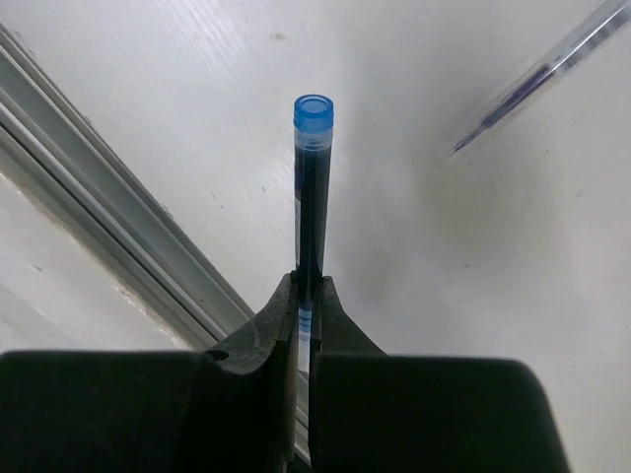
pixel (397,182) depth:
19 centimetres.
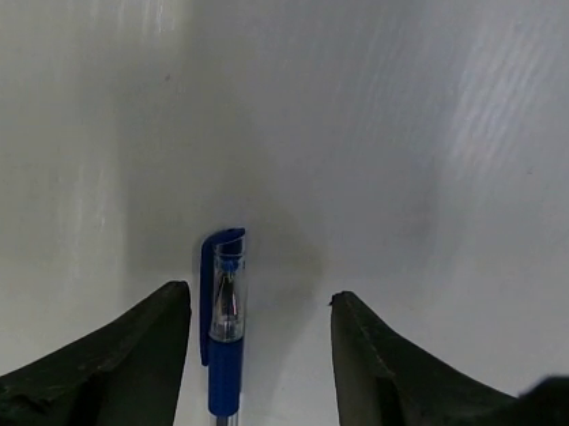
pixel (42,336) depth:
17 centimetres.
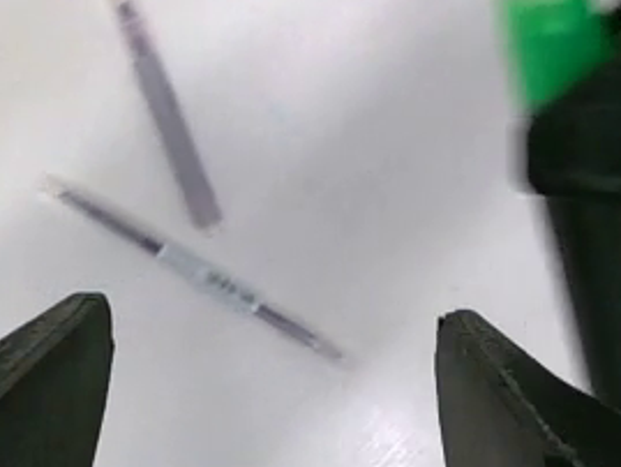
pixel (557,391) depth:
10 centimetres.
